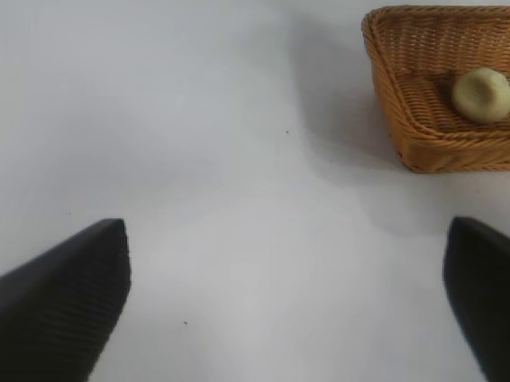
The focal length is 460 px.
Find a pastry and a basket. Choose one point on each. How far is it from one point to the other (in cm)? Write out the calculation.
Pastry: pixel (482, 95), depth: about 48.7 cm
Basket: pixel (469, 142), depth: about 36.8 cm
Gap across the image: about 7.9 cm
Depth gap = 48.7 - 36.8 = 11.9 cm
Total distance = sqrt(gap across the image^2 + depth gap^2) = sqrt(7.9^2 + 11.9^2) = 14.3 cm
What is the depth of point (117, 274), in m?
0.116
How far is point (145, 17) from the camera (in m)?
0.600
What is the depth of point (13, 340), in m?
0.075
